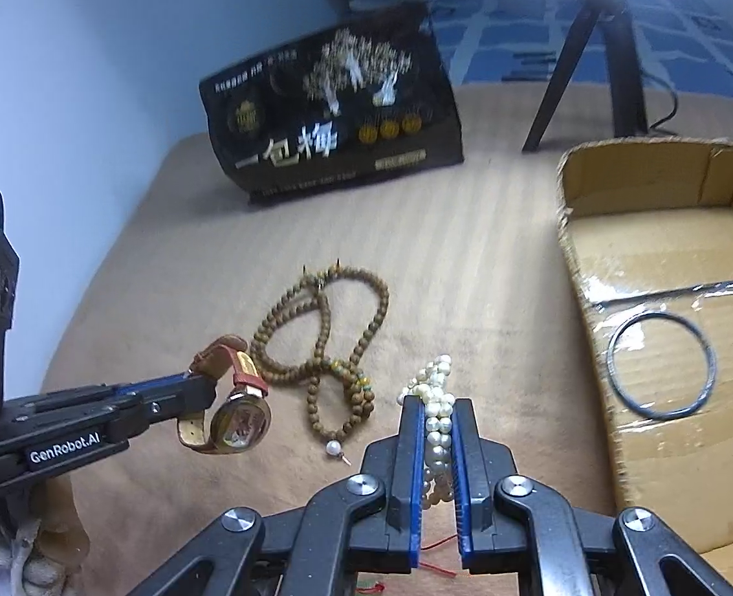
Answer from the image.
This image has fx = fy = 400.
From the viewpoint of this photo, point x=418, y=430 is 10.1 centimeters away.
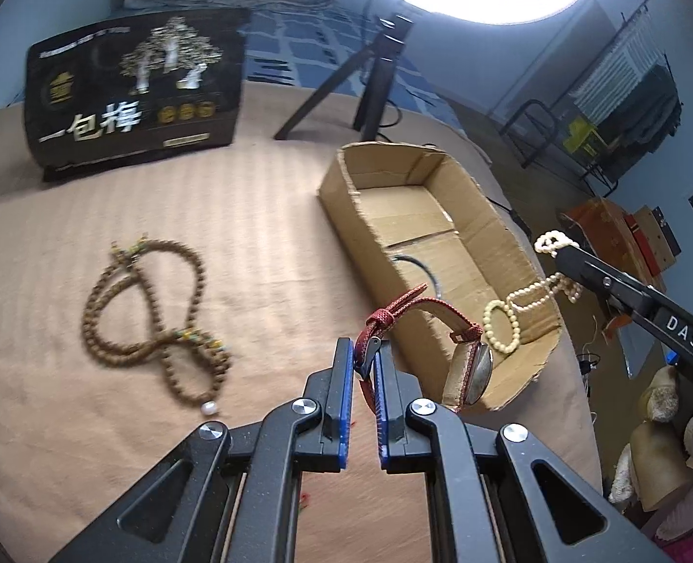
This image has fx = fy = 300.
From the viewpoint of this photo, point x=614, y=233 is 106.4 centimeters away.
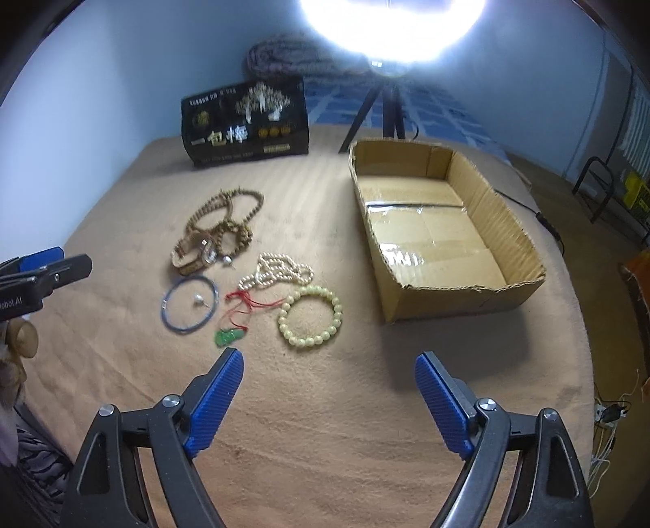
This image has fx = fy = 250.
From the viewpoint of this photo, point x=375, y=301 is 23.6 centimeters away.
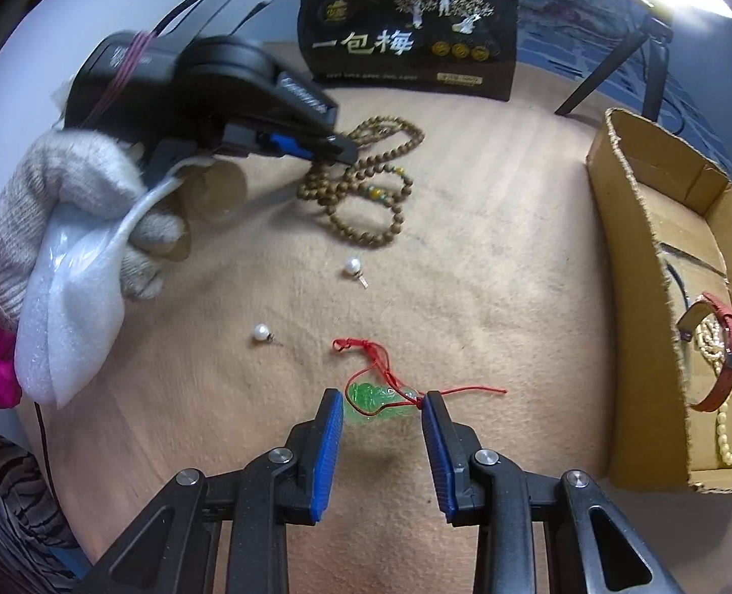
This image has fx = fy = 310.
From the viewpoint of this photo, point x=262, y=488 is 6.1 centimeters away.
